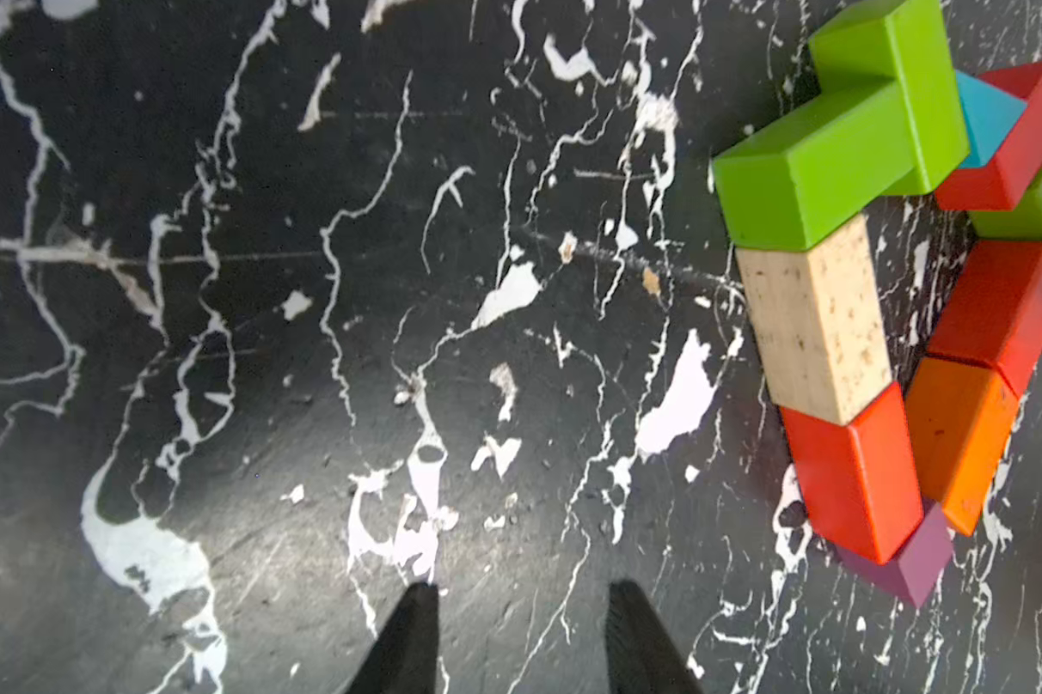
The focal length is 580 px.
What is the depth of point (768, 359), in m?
0.20
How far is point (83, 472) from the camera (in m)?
0.12
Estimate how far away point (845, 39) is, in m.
0.19
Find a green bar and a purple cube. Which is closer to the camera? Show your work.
Green bar: at (817, 165), depth ≈ 16.9 cm
Purple cube: at (909, 576), depth ≈ 21.6 cm
Depths: 16.9 < 21.6
Closer to the camera: green bar
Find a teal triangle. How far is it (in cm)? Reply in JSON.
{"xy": [995, 108], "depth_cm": 21.3}
